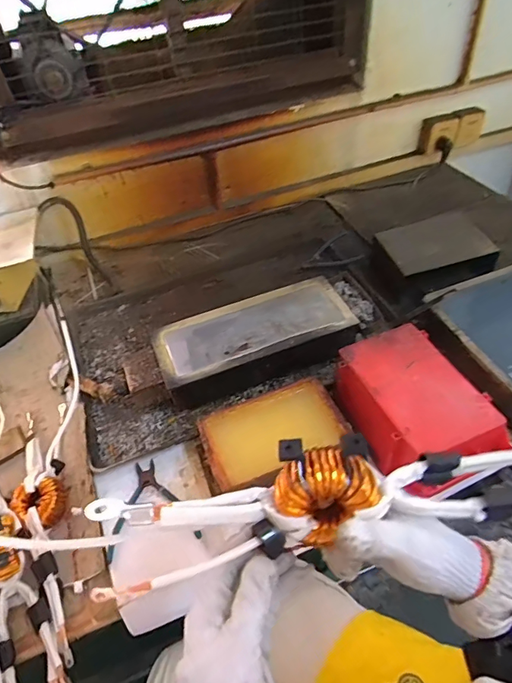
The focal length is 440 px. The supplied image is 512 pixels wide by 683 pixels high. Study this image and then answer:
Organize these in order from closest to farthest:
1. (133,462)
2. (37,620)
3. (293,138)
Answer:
(37,620) < (133,462) < (293,138)

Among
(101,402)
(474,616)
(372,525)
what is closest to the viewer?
(372,525)

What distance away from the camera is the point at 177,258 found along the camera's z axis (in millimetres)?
1098

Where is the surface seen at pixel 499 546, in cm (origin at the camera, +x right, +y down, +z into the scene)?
(20.1, 16.9, 36.2)

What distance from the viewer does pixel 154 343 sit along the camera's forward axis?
0.76 metres

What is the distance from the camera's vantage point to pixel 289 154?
45.70 inches

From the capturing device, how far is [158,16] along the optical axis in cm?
89.5

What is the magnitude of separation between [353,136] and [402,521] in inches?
44.82

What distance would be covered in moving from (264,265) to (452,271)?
1.307 ft

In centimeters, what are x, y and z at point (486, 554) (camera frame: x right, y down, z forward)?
(18.3, 17.0, 35.0)

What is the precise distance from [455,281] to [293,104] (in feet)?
1.92

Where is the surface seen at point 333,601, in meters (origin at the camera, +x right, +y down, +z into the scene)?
(0.108, 0.363, 0.612)

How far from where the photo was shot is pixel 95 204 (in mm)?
1052

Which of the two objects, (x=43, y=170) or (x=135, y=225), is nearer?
(x=43, y=170)

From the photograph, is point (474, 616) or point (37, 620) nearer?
point (474, 616)

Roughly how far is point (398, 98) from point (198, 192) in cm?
58.0

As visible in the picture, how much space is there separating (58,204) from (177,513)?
0.94 meters

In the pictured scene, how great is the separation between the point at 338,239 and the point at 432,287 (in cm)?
24.5

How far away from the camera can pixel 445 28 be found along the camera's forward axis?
3.467 ft

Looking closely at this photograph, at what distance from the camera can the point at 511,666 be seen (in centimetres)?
32.6

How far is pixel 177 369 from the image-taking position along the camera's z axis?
718 millimetres

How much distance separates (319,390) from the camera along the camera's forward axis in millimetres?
688

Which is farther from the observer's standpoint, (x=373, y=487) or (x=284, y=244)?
(x=284, y=244)
